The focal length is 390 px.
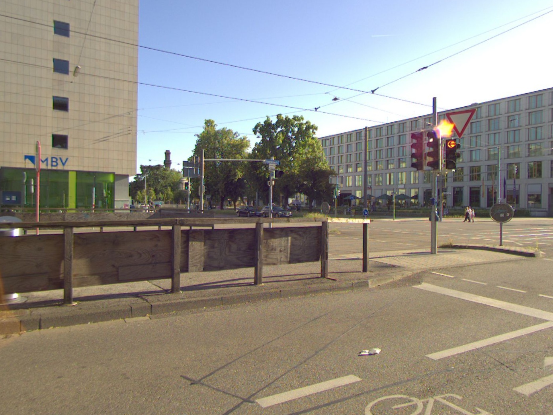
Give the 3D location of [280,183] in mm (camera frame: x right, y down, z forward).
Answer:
(546, -3690, 63242)

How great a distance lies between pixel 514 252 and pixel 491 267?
3.23 meters

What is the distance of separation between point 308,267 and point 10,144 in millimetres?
34611

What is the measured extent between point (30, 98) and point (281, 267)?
3485 cm

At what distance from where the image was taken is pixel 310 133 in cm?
6944

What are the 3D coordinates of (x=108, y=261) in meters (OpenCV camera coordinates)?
(-2.30, 0.70, 5.24)

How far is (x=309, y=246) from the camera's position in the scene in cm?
709

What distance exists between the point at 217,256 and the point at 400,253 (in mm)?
6365

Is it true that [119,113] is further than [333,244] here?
Yes

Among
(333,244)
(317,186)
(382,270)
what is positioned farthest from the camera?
(317,186)

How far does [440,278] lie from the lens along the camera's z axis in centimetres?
793

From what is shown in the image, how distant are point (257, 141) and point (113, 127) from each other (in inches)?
1459

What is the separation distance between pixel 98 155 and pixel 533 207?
73802 mm

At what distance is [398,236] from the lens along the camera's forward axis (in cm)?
1732

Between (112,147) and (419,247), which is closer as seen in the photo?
(419,247)

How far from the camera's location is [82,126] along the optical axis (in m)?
35.7

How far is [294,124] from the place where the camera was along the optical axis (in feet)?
220

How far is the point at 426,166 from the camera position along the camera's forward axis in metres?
11.4

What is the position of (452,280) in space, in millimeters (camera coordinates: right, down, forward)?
(3370, 1356, 7761)

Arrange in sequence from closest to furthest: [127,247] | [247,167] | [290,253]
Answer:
1. [127,247]
2. [290,253]
3. [247,167]

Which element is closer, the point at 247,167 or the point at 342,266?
the point at 342,266

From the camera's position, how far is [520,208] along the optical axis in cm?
7116

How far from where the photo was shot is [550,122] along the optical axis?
74959 mm
